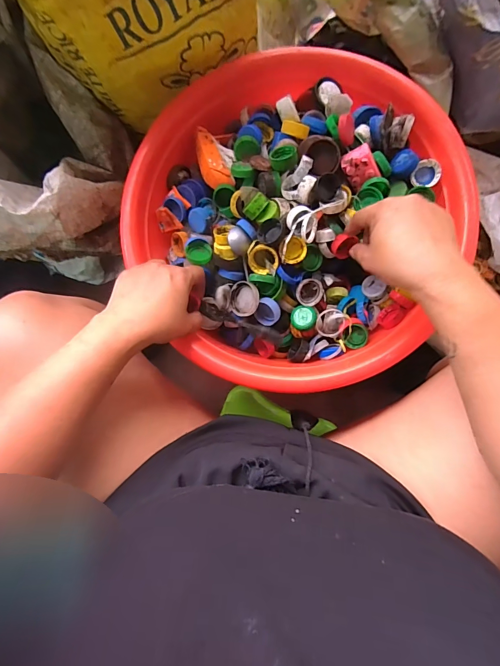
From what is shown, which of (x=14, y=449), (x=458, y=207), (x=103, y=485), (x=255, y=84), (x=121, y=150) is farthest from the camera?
(x=121, y=150)

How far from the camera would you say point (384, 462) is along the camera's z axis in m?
0.373

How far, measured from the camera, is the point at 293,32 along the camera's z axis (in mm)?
564

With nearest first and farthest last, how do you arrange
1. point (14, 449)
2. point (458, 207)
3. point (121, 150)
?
point (14, 449) → point (458, 207) → point (121, 150)

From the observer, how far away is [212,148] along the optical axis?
1.406ft

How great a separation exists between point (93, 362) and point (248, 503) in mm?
169

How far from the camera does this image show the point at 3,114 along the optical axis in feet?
2.304

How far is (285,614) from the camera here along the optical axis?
17.4 cm

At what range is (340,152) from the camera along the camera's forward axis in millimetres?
390

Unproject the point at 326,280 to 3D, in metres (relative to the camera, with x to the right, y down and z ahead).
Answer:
(0.093, -0.064, 0.433)

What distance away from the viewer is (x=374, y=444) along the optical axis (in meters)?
0.395

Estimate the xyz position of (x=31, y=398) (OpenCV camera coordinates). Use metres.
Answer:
(-0.176, 0.053, 0.286)

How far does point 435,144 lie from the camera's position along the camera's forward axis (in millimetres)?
403

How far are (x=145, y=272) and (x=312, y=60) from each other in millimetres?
319

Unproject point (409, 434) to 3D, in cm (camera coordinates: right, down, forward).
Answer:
(16.9, 10.8, 37.4)

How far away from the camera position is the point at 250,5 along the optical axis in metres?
0.425

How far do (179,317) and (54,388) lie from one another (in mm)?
125

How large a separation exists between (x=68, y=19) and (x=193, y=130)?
156mm

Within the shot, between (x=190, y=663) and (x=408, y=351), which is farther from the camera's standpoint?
(x=408, y=351)

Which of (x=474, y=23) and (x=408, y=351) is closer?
(x=408, y=351)

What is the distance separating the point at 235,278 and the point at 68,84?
363 millimetres

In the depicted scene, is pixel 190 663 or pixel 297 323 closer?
pixel 190 663

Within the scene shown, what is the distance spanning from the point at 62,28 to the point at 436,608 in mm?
579
